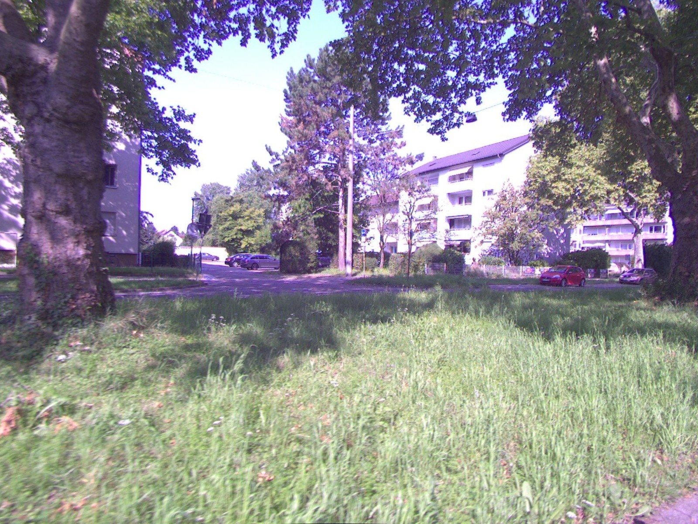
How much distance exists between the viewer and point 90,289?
4645 mm

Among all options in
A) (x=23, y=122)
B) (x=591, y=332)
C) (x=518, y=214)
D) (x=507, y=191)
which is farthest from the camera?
(x=507, y=191)

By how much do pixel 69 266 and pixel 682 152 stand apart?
1342 cm

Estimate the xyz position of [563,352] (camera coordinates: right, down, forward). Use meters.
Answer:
(2.45, 0.99, 4.96)

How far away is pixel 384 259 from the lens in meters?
36.9

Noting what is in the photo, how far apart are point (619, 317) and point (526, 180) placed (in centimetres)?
3450

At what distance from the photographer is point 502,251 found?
40805 mm

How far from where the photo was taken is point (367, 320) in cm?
709

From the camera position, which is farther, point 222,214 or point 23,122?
point 222,214

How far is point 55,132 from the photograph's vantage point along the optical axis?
4191mm

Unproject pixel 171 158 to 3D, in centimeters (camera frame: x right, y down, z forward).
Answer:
(-811, -452, 1946)

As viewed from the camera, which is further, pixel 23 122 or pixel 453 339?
pixel 453 339

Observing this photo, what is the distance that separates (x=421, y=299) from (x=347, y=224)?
1939 centimetres

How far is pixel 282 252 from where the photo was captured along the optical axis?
101 ft

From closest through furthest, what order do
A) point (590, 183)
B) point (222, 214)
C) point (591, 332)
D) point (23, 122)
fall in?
point (23, 122)
point (591, 332)
point (590, 183)
point (222, 214)

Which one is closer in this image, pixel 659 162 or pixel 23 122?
pixel 23 122

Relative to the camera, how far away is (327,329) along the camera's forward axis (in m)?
5.97

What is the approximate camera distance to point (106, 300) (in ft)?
16.2

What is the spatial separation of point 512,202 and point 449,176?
14770mm

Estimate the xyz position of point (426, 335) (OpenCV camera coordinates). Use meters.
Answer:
(1.09, 0.99, 6.04)

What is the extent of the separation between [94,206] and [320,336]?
306cm

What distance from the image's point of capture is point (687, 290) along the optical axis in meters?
11.0

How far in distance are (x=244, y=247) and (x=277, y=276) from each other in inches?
1906
